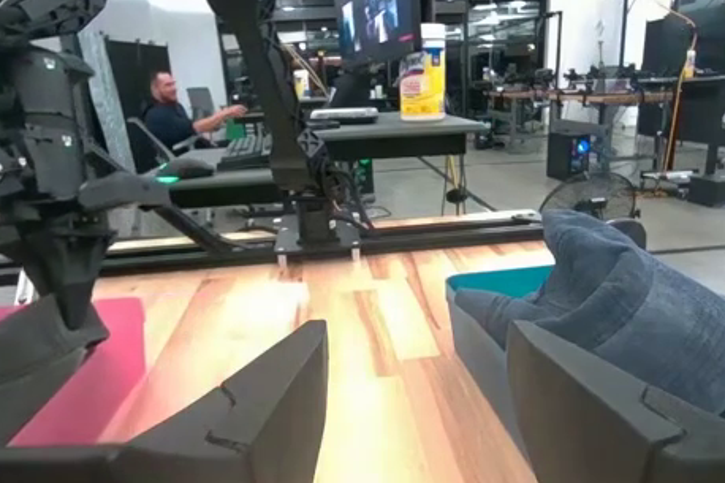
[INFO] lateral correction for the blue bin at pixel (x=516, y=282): right by 0.125 m
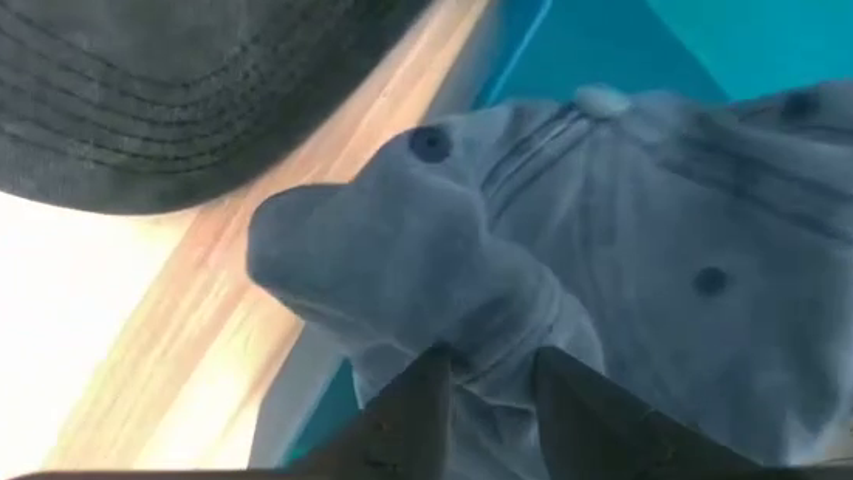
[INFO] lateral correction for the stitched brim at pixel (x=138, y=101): left by 0.087 m
